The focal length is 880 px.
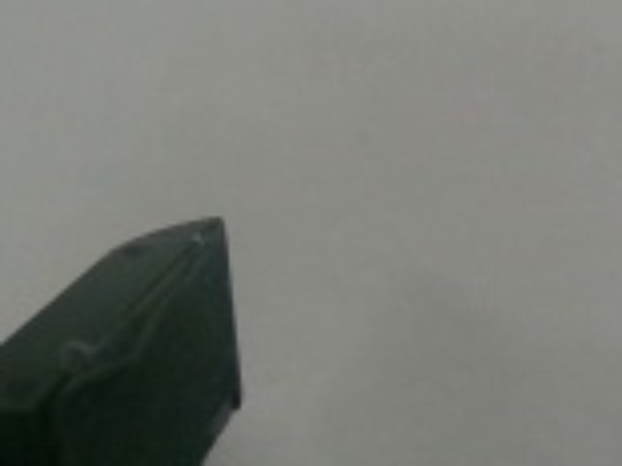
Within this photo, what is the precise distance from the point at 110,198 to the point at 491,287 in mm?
64

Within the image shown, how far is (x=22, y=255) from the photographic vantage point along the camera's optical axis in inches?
5.87

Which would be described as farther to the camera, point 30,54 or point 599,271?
point 30,54

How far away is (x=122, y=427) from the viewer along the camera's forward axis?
0.08m

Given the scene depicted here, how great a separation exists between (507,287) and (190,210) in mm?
53

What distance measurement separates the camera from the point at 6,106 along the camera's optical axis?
0.16m

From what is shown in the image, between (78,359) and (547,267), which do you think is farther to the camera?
(547,267)

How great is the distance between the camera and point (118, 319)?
3.16 inches

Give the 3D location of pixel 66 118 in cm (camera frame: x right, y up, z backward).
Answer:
(-4.0, 2.0, -16.1)

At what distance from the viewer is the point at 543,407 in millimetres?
126

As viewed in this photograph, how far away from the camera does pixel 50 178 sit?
0.15m

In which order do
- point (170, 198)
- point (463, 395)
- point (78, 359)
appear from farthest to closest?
point (170, 198), point (463, 395), point (78, 359)

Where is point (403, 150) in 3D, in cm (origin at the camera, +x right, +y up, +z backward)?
(1.6, 1.4, -15.0)

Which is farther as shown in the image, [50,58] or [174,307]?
[50,58]

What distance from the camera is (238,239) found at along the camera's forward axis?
146mm

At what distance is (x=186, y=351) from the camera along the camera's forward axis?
89 mm

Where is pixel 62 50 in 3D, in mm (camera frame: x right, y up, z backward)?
(-43, 33, -169)

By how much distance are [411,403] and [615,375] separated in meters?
0.03

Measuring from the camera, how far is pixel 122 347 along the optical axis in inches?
3.07

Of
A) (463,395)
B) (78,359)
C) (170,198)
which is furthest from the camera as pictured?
(170,198)

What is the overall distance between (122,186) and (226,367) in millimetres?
62

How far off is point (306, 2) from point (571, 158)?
59mm

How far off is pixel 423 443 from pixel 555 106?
2.54 inches
